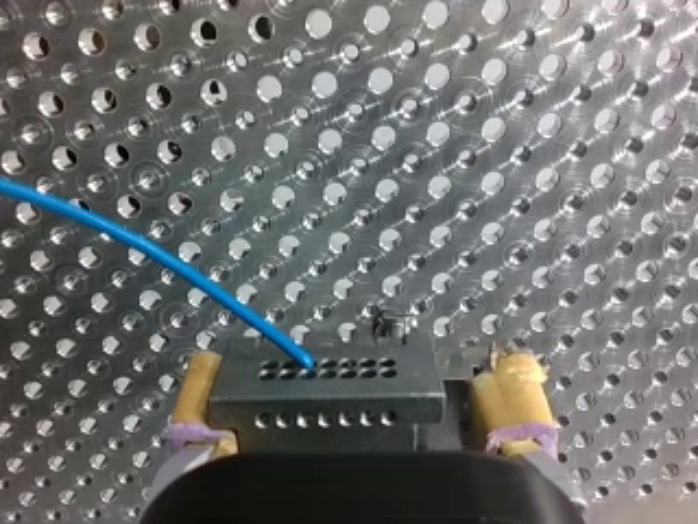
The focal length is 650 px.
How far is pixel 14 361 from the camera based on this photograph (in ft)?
0.932

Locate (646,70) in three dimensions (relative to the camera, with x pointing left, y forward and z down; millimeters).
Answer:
(-106, 235, -68)

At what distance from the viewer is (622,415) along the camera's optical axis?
0.287 m

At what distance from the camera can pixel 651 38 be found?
23.1 cm

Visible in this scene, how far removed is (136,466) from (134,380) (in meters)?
0.046

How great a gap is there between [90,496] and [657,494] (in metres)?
0.267

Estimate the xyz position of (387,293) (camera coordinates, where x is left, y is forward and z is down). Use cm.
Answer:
(-1.6, 26.9, 1.3)

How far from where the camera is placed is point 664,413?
28.6 cm

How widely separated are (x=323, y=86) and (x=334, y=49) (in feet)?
0.043

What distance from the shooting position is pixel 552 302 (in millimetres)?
267

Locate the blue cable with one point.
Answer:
(110, 223)

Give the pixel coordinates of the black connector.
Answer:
(328, 398)

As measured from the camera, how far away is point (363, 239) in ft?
0.852

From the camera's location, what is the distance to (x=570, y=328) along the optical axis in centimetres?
27.2

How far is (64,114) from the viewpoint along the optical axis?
24.5cm

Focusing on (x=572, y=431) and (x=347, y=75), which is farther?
(x=572, y=431)

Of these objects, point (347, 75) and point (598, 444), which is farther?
point (598, 444)

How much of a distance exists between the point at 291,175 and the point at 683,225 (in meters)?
0.153
